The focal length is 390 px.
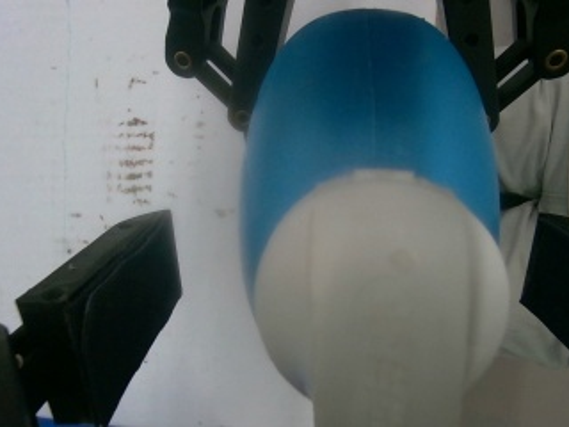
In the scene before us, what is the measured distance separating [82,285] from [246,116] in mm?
58

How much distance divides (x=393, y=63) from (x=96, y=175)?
318 millimetres

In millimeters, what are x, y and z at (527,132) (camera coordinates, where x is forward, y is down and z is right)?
(403, -89, 267)

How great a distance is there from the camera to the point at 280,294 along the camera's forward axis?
62 millimetres

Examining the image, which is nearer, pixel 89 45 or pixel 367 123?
pixel 367 123

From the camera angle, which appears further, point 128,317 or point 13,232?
point 13,232

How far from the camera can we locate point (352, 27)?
0.275ft

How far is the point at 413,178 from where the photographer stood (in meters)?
0.062

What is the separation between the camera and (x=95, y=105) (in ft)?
1.106

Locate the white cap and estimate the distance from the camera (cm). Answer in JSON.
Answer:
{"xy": [381, 294], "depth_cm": 5.7}

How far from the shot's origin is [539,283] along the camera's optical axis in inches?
3.88

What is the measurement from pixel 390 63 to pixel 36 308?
8.1cm

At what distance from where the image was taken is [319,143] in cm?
6.7

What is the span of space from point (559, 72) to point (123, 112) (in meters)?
0.317

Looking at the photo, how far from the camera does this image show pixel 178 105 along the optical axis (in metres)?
0.328

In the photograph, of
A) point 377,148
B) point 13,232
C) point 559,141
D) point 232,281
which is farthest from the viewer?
point 559,141

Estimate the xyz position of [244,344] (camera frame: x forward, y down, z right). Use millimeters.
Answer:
(329, 110, -33)

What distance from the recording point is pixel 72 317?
0.073 metres
